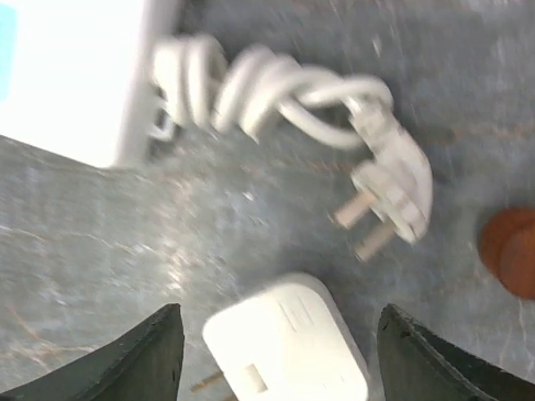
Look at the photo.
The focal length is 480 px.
Turning the camera which way, left or right, would succeed in moving the power strip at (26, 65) toward the centre of the frame?
1. left
2. right
1
If the white plug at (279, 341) tows the power strip behind it, which way is the pair heading in the image, left or right?
1. right
2. left
1
